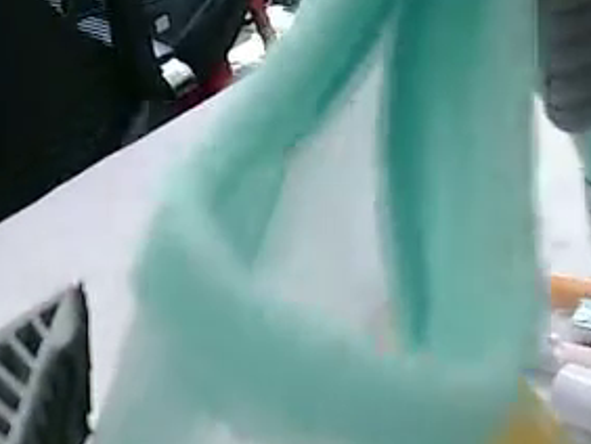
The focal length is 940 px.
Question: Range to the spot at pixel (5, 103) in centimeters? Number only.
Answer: 74.1

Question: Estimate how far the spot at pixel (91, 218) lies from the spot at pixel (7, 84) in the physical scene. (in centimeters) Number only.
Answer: 26.0

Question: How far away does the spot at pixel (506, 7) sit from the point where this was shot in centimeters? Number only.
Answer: 11.5

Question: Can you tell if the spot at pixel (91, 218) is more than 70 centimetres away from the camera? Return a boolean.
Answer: false

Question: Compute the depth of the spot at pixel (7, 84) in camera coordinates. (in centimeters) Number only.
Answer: 73.3

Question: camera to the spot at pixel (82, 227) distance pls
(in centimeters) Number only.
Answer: 52.0

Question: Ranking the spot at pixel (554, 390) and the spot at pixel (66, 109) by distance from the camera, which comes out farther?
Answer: spot at pixel (66, 109)

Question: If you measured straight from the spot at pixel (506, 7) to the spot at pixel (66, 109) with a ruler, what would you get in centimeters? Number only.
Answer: 71.2

